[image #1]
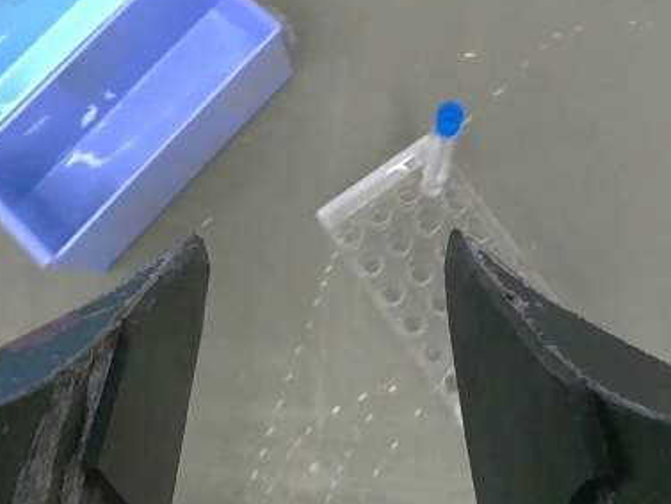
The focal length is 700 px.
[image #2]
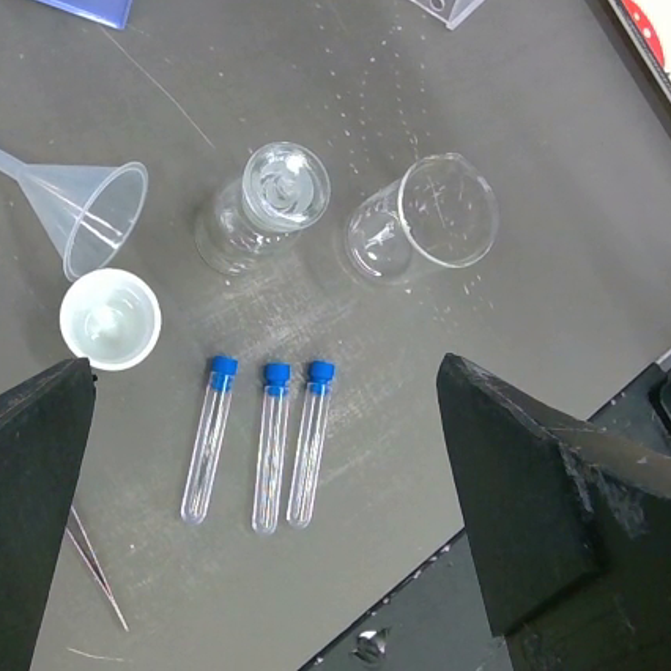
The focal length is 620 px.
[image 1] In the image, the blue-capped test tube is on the right.
